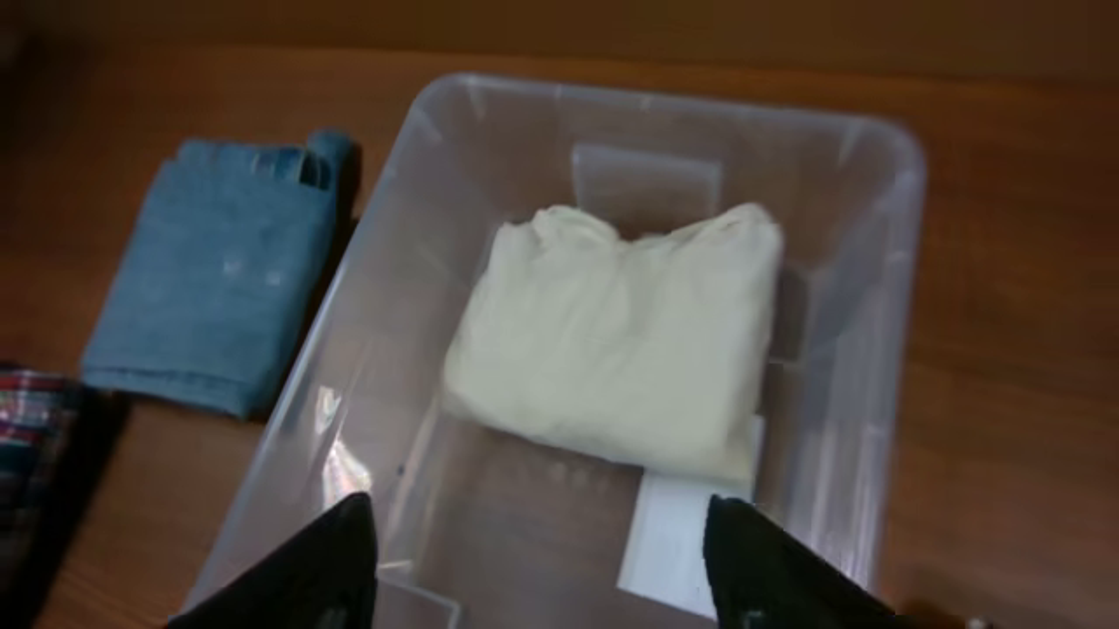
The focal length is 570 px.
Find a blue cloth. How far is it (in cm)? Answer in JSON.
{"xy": [193, 343], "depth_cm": 41.8}
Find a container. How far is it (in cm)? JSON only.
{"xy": [502, 509], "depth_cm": 37.8}
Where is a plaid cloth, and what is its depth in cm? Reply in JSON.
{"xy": [41, 395], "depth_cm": 42.0}
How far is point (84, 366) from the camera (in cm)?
44.3
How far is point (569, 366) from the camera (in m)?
0.337
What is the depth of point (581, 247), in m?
0.365
